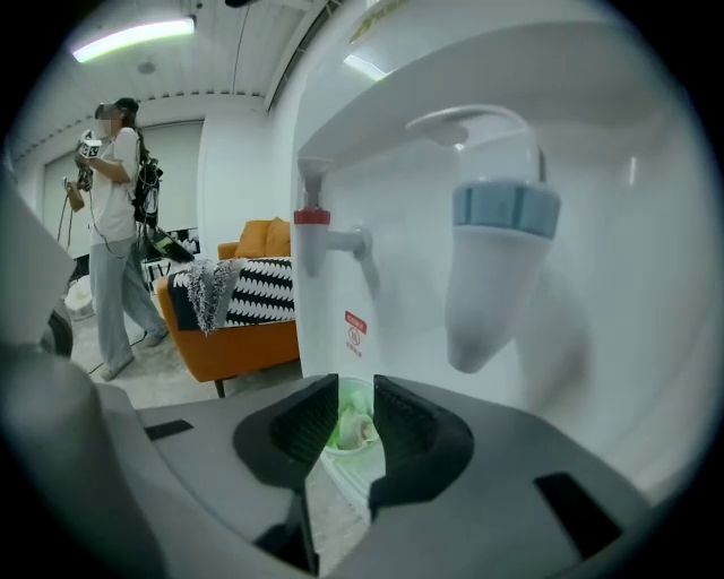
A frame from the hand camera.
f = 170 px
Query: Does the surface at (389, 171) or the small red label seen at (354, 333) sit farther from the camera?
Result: The small red label seen at (354, 333)
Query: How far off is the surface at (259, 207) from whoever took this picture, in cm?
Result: 221.4 centimetres
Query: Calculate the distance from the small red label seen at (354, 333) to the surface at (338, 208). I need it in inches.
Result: 4.6 inches
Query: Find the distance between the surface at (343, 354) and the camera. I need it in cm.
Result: 18.6 centimetres
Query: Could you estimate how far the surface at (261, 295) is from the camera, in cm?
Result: 47.1 centimetres
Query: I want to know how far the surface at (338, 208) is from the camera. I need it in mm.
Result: 147 millimetres
